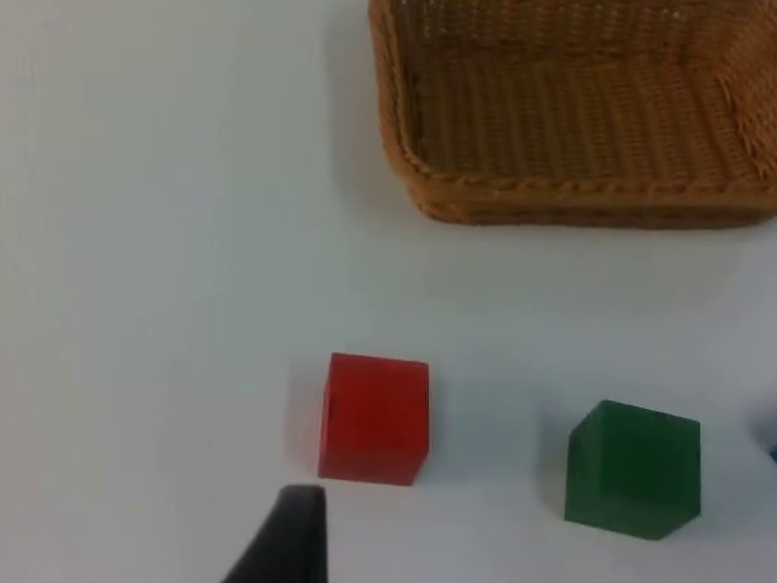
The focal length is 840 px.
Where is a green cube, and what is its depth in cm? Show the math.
Position in the image: (633, 468)
Edges: (568, 456), (701, 486)
Span in pixels = sqrt((701 - 568)^2 + (486 - 456)^2) = 136 px
Actual span ≈ 6.8 cm
Distance = focal length * actual span / span in pixels = 840 * 6.8 / 136 = 42.0 cm
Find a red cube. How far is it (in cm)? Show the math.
Position in the image: (374, 417)
Edges: (370, 482), (382, 358)
Span in pixels = sqrt((382 - 370)^2 + (482 - 358)^2) = 125 px
Actual span ≈ 6.4 cm
Distance = focal length * actual span / span in pixels = 840 * 6.4 / 125 = 43.0 cm
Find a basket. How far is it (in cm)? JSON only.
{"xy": [566, 203], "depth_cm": 47.0}
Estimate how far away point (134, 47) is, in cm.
57.2
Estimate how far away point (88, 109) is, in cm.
53.9
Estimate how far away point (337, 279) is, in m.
0.496
